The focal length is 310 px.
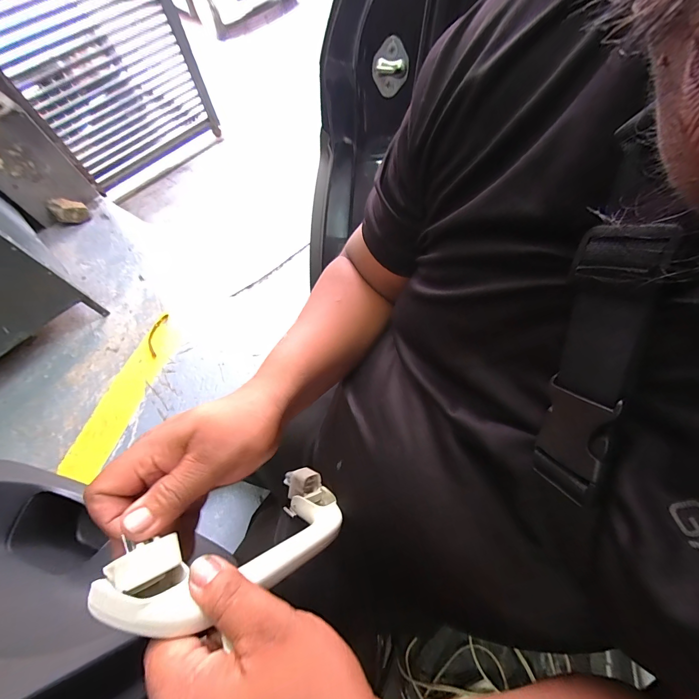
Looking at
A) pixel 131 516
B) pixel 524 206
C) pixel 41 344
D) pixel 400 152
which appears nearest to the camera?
pixel 524 206

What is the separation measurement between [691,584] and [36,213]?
2174mm

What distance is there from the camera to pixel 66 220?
1.512 metres

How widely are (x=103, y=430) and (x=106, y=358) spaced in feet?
0.943

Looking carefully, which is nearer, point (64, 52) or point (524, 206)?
point (524, 206)

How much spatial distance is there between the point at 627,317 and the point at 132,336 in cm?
150.6

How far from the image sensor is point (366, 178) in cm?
51.9

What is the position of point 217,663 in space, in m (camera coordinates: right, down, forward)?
(-0.065, 0.154, 0.154)

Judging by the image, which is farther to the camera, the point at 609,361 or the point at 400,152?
the point at 400,152

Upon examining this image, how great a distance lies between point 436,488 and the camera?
238 millimetres

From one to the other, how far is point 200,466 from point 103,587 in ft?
0.245

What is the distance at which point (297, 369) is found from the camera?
283mm

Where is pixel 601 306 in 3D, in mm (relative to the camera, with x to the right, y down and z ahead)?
(117, -20, 146)

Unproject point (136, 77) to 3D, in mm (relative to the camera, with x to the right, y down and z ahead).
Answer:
(-1273, -1629, 1878)

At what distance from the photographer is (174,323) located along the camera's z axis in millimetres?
1290

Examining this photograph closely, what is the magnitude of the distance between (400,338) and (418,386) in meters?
0.046

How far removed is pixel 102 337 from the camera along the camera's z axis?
1263 millimetres

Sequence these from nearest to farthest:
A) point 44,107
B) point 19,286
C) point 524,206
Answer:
point 524,206, point 19,286, point 44,107

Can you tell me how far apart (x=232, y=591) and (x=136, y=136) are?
2806mm

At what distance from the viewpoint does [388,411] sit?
27.7 cm

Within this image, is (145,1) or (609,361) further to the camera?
(145,1)

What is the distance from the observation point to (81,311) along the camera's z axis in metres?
1.310

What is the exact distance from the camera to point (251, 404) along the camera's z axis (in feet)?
0.792
